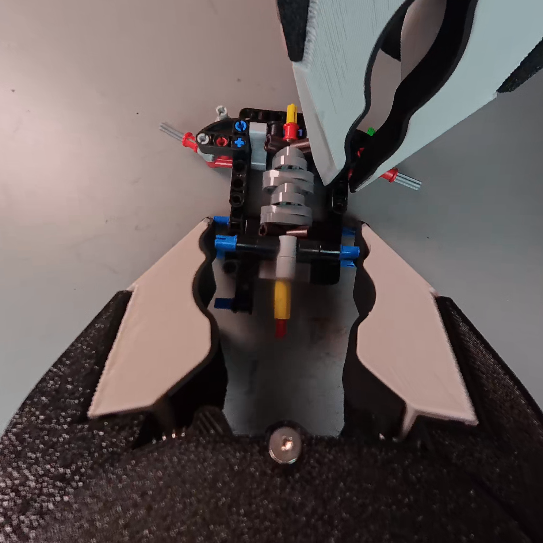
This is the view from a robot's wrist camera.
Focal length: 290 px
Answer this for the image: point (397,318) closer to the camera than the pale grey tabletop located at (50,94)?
Yes.
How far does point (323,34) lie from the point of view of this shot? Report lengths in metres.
Roughly 0.07 m from the viewpoint.
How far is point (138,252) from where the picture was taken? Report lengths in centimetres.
Roughly 15 cm.
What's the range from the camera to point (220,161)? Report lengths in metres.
Point (220,161) sits about 0.15 m away.
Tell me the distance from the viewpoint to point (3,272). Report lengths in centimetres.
Looks like 15 cm.
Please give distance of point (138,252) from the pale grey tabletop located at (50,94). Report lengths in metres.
About 0.10 m.
